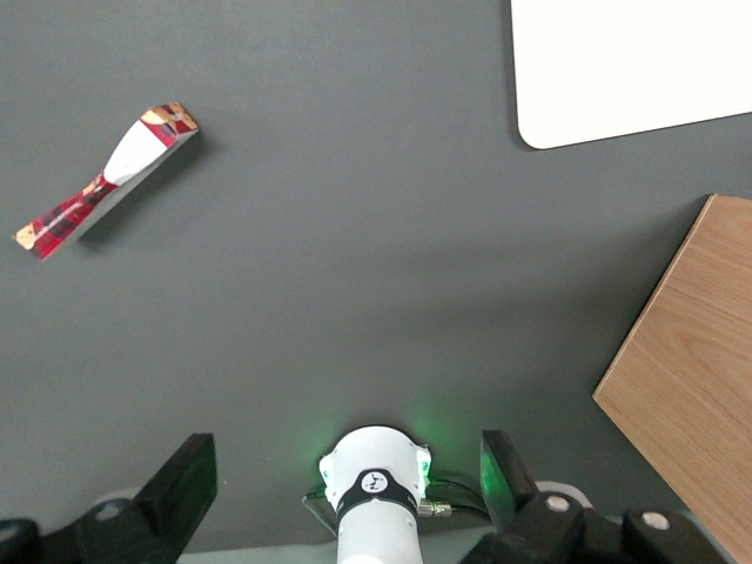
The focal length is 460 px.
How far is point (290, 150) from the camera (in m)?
0.587
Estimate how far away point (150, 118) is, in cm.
49.3
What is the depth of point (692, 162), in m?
0.612
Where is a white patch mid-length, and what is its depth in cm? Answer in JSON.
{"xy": [135, 150], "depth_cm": 50.4}
